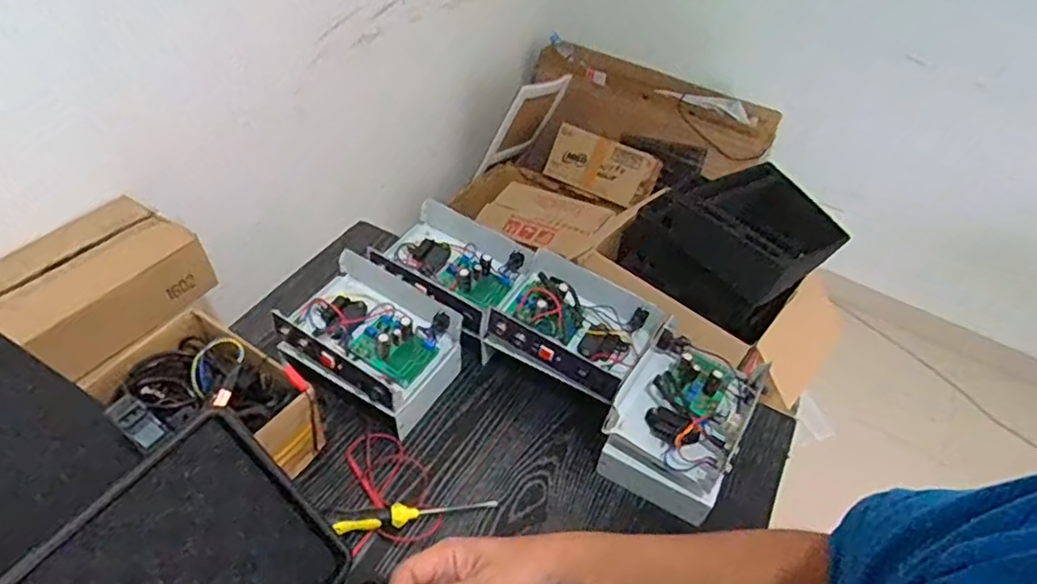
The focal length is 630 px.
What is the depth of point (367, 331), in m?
0.800
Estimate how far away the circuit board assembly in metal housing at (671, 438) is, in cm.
83.2
